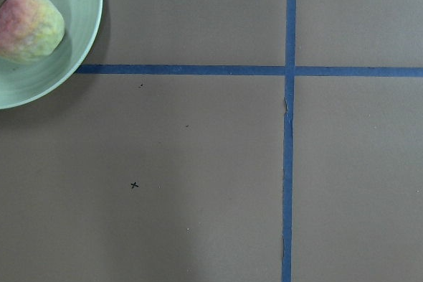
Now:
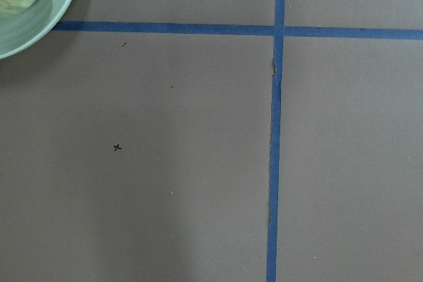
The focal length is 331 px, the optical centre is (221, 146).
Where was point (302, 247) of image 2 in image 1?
[316, 280]
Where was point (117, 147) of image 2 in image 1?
[134, 185]
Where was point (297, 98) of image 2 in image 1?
[308, 135]
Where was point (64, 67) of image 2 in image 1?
[83, 109]
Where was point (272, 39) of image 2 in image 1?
[283, 79]
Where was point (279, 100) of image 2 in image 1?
[291, 137]
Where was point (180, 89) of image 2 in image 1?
[195, 128]
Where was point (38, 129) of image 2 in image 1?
[57, 168]
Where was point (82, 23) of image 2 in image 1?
[101, 66]
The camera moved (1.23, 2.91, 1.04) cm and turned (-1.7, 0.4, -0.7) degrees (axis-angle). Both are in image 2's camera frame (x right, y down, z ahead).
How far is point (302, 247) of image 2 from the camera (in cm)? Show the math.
Match in image 1: (316, 280)
Lens distortion: small
Corrected for the turn = (316, 280) rotated by (1.7, -0.4, 0.7) degrees = (311, 270)
Disparity in y = 270 - 247 = 23 px
Pixels from centre = 270 - 146 = 124 px
Depth = (focal length * move down - pixels from centre * move ahead) / disparity = (331 * 2.91 - 124 * 1.04) / 23 = (963.21 - 128.96) / 23 = 834.25 / 23 = 36.3 cm
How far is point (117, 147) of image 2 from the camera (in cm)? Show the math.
Match in image 1: (134, 185)
Lens distortion: small
Corrected for the turn = (134, 185) rotated by (1.7, -0.4, 0.7) degrees = (131, 174)
Disparity in y = 174 - 147 = 27 px
Pixels from centre = 174 - 146 = 28 px
Depth = (focal length * move down - pixels from centre * move ahead) / disparity = (331 * 2.91 - 28 * 1.04) / 27 = (963.21 - 29.12) / 27 = 934.09 / 27 = 34.6 cm
